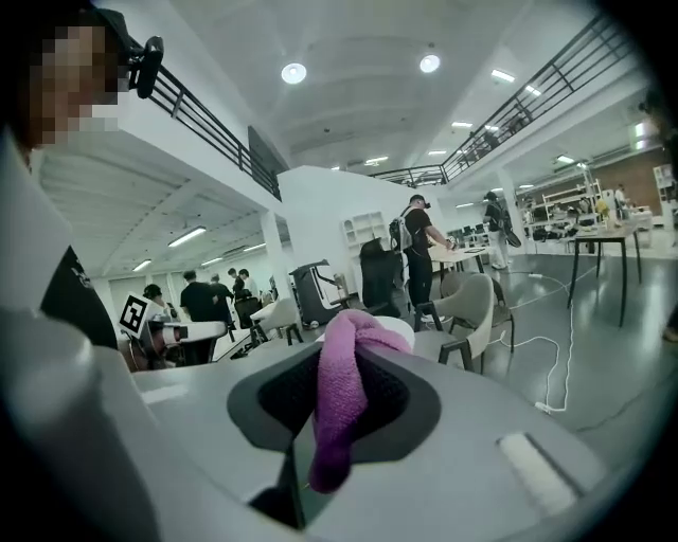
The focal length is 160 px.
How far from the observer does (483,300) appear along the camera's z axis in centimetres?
63.6

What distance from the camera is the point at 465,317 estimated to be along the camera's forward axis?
0.80 m

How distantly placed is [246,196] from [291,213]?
1744 mm

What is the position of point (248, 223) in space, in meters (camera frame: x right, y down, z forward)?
(-2.779, -1.246, 4.376)

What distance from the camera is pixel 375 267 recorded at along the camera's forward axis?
1578 millimetres

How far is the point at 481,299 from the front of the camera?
659 mm

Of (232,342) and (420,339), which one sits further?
(232,342)

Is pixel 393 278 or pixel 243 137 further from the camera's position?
pixel 243 137

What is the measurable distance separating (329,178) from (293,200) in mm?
1160

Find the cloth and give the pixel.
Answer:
(341,397)

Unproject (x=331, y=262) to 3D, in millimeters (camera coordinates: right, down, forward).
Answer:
(-244, -81, 4089)

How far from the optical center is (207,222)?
325.3 centimetres

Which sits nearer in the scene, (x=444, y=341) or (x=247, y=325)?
(x=444, y=341)

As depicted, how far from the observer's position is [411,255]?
6.035 feet

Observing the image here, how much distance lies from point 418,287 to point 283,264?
2664mm

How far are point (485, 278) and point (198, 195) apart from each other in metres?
3.82

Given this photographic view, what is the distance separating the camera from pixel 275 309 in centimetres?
157.7

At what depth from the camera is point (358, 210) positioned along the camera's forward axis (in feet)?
13.13
